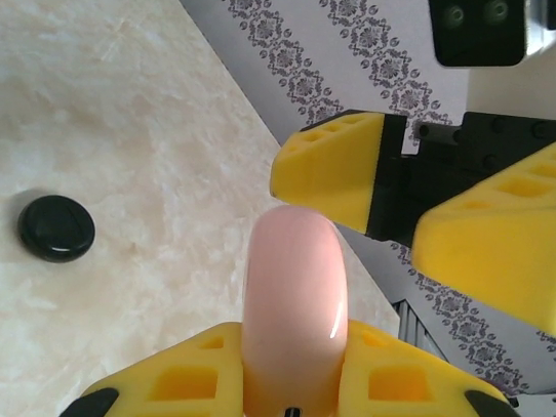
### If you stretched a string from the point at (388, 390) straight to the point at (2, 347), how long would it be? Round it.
24 cm.

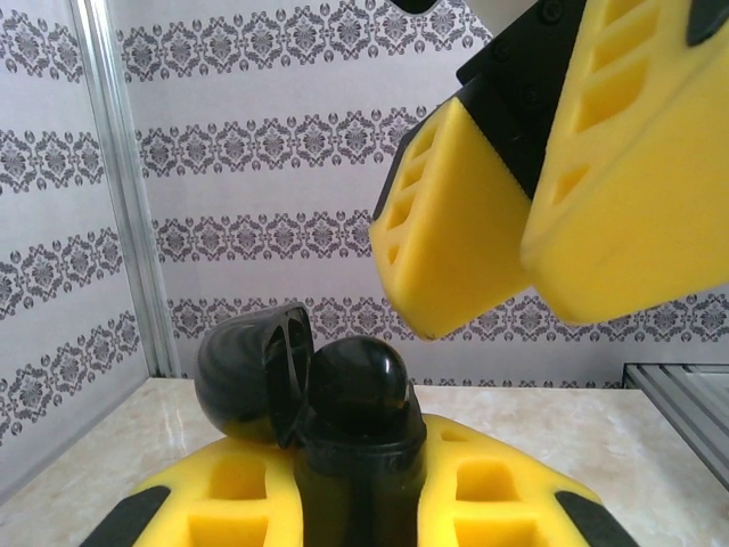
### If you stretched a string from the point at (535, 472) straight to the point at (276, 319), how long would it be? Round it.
5 cm.

